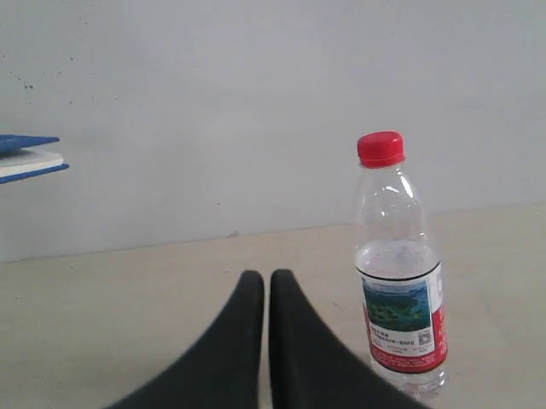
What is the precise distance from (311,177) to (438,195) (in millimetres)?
200

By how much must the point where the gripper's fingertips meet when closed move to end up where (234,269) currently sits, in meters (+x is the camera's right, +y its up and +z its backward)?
(-0.057, -0.098, -0.529)

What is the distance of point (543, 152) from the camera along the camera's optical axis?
2.030 feet

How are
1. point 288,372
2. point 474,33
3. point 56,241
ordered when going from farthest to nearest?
point 56,241 → point 474,33 → point 288,372

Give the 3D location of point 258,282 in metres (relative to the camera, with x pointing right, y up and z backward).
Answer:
(-0.003, -0.025, -0.110)

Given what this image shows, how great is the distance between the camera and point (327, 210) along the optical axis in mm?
705

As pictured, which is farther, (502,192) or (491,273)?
(502,192)

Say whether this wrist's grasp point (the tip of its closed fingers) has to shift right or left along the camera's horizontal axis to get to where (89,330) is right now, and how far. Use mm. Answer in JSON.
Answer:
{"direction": "left", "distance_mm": 246}

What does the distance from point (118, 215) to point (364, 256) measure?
55.4 centimetres

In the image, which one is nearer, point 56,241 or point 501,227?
point 501,227

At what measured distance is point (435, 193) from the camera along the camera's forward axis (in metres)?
0.67

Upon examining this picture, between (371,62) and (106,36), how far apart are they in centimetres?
39.8

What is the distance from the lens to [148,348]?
50.7 centimetres

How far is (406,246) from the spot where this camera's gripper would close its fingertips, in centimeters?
22.1

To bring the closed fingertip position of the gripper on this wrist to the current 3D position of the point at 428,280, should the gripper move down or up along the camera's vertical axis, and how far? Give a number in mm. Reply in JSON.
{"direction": "down", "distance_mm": 40}

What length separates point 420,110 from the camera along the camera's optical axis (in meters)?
0.62

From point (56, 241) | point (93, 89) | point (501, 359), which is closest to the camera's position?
point (501, 359)

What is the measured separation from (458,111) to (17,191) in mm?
760

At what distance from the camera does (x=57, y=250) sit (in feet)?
2.67

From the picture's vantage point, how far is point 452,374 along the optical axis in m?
0.38

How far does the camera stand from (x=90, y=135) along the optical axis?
2.327ft

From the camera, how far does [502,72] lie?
23.08 inches

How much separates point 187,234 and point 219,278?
6.16 inches

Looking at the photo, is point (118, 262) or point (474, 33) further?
point (118, 262)

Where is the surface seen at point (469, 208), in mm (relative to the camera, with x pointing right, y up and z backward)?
(312, -35, -668)

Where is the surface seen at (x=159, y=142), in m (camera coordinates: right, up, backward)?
(-0.185, 0.072, -0.698)

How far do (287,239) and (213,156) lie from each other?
18.7 centimetres
